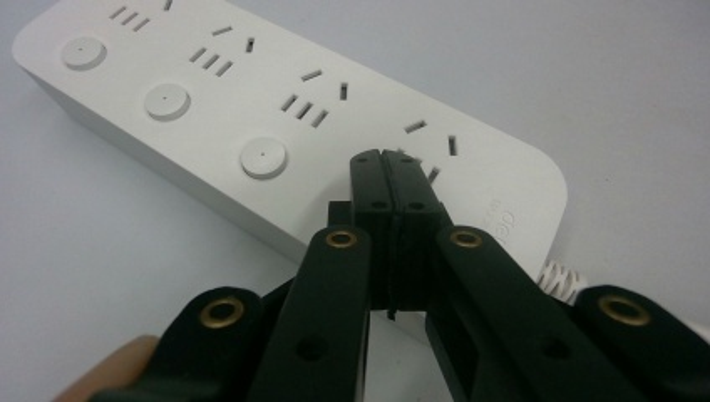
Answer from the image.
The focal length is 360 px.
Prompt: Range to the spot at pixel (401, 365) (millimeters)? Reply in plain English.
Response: Somewhere near 119 mm.

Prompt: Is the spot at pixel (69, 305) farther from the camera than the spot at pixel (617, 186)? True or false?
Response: false

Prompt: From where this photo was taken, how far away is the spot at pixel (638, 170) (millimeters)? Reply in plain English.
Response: That's 151 mm.

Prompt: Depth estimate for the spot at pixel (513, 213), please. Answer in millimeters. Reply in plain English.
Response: That's 111 mm.

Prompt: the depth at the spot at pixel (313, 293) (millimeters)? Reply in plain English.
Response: About 62 mm from the camera.

